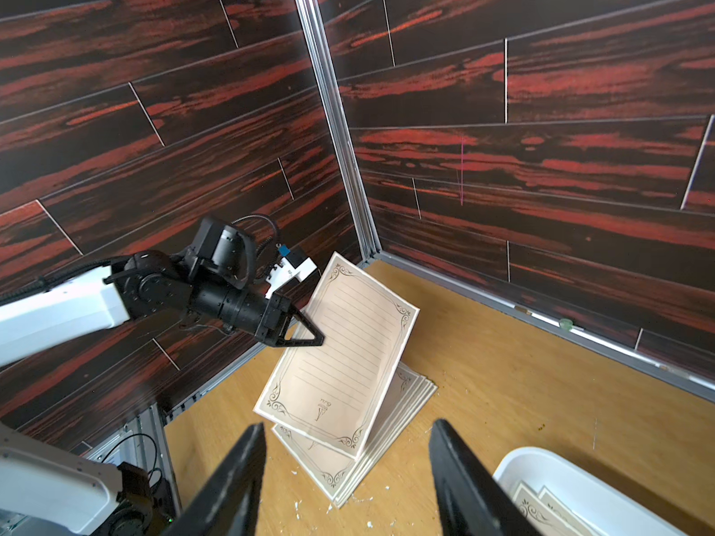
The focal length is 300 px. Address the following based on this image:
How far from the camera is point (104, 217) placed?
0.558 meters

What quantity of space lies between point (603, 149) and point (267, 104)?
2.118 feet

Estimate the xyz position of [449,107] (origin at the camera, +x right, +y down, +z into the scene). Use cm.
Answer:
(16.9, -27.8, 56.8)

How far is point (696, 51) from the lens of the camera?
1.095 feet

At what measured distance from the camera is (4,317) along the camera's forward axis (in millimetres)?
274

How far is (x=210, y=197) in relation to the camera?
0.676m

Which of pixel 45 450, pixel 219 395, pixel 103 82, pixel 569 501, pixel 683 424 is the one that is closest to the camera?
pixel 45 450

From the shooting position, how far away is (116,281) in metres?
0.324

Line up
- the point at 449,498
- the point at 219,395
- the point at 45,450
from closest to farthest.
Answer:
the point at 449,498 → the point at 45,450 → the point at 219,395

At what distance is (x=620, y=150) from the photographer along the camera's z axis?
1.386 ft

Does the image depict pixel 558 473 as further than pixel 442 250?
No

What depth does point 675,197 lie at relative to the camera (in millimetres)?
408

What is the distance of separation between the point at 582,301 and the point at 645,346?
4.23 inches

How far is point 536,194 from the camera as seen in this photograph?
536 millimetres

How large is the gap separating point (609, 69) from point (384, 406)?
0.575 meters

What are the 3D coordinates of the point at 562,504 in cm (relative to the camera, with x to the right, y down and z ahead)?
(26.6, 28.8, 41.3)

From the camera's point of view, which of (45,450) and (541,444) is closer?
(45,450)

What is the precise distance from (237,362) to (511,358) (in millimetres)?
665

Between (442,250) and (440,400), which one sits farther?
(442,250)

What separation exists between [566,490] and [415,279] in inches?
20.18

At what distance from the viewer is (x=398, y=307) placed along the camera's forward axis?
1.757 feet

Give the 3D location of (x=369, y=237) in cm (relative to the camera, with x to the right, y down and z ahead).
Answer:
(3.7, -9.3, 98.1)

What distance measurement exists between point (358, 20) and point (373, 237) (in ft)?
1.740
